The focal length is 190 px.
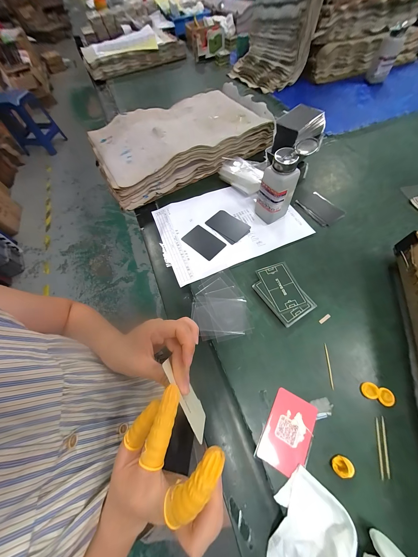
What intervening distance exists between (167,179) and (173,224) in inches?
4.37

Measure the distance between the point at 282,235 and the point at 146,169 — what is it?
319mm

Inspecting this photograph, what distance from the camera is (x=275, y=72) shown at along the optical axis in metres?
0.71

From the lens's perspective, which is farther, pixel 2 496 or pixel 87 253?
pixel 87 253

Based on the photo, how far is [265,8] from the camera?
0.72m

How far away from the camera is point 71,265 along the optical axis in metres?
1.32

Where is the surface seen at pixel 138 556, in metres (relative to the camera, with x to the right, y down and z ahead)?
(-0.260, 1.025, 0.701)

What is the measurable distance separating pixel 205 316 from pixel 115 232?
4.423ft

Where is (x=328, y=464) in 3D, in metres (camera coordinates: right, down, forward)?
(0.146, 0.228, 0.233)

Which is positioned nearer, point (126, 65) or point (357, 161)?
point (357, 161)

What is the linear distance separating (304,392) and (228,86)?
79.1 centimetres

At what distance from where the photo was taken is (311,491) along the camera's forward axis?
0.723 ft

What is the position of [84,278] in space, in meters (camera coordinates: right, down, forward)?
(-0.829, 0.001, 1.263)

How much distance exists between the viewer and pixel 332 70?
0.70 meters

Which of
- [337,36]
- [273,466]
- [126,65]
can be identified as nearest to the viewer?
[273,466]

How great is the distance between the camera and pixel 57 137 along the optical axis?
2019mm

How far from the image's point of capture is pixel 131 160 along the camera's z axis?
0.43m

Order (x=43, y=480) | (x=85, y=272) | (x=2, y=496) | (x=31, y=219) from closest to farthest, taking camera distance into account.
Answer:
(x=2, y=496) < (x=43, y=480) < (x=85, y=272) < (x=31, y=219)

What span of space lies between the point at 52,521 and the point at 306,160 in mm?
697

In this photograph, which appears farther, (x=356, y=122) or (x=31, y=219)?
(x=31, y=219)

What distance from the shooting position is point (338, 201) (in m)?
0.42

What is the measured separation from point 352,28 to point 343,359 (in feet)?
3.68

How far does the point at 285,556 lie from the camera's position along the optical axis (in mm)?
206
